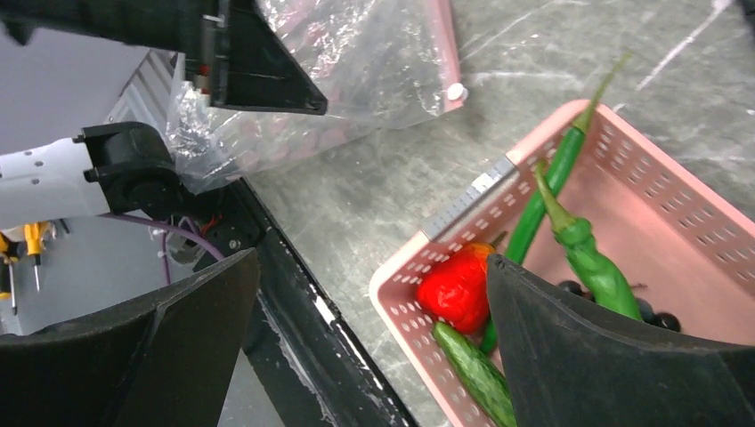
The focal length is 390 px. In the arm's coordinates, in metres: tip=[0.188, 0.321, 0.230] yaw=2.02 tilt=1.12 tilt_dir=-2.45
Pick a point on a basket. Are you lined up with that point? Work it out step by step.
Basket: at (675, 235)
Going straight down, the gripper lands at: (475, 273)
Error right in the picture: about 0.140 m
Error up in the picture: about 0.027 m
Picture right, in the arm's axes = (cos(yaw), sin(yaw)) = (cos(2.02), sin(2.02)) = (-0.434, 0.901)
Picture up, in the arm's axes = (-sin(yaw), cos(yaw)) = (-0.901, -0.434)
Move = error right * picture right + error up * picture up = 0.140 * (-0.434, 0.901) + 0.027 * (-0.901, -0.434) = (-0.085, 0.114) m
Goal = tip + move = (0.188, 0.321) + (-0.085, 0.114) = (0.103, 0.435) m
Distance to move = sqrt((-0.085)^2 + 0.114^2) = 0.142 m
Lined up (within 0.02 m)? 0.142 >= 0.02, so no
